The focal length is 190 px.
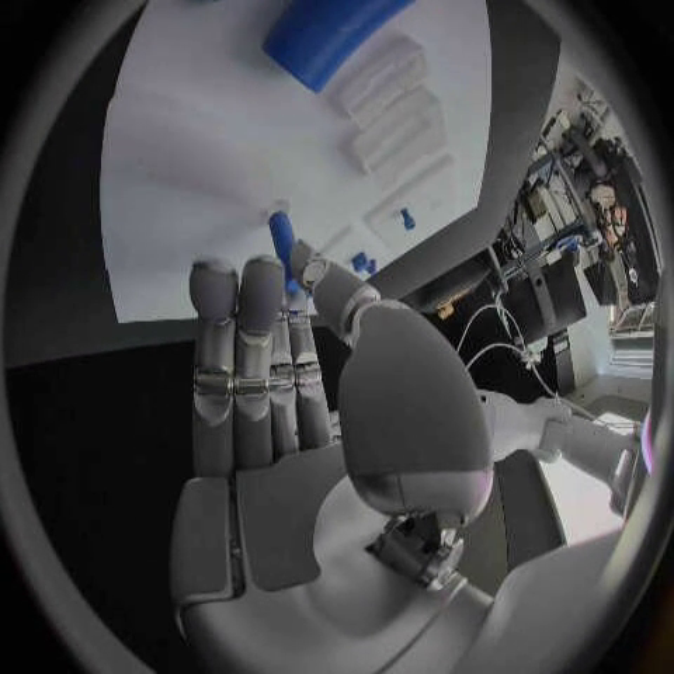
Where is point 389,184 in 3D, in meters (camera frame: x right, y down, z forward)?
(0.056, -0.116, 0.152)

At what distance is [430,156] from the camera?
0.131 metres

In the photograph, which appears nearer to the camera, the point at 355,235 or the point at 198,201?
the point at 198,201

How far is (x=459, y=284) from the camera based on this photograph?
1.132m

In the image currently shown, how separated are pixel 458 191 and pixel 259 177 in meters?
0.242

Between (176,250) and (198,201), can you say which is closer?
(198,201)

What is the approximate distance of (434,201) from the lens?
0.194 m

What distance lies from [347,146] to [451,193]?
16.8 cm

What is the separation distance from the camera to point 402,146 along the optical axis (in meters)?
0.118

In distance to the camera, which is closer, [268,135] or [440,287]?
[268,135]

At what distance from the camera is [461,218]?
264 millimetres

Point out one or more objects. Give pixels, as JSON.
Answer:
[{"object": "small blue peg", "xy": [287, 239]}]

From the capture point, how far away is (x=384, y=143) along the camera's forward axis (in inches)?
4.45

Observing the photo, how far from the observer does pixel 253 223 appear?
0.138 m

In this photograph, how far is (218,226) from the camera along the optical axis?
0.121m

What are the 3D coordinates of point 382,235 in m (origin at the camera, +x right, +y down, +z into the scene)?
(0.070, -0.109, 0.234)

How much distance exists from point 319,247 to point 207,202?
134 millimetres

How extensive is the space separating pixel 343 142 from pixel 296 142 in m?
0.033
